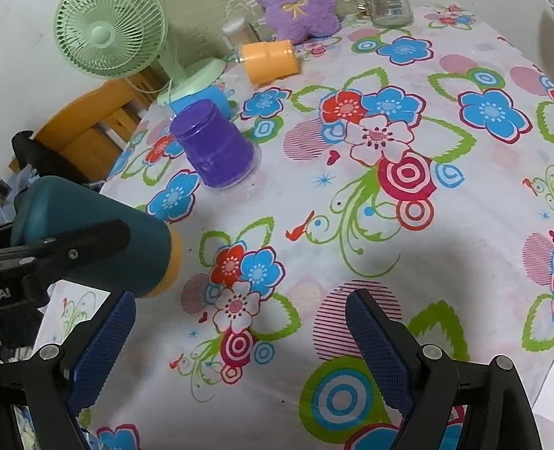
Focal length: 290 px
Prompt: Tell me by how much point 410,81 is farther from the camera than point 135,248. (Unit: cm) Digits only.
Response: 12.2

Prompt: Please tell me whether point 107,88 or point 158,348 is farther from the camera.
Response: point 107,88

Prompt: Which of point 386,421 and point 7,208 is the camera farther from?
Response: point 7,208

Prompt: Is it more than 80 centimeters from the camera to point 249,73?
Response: No.

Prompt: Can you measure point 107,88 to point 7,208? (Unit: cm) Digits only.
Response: 84.1

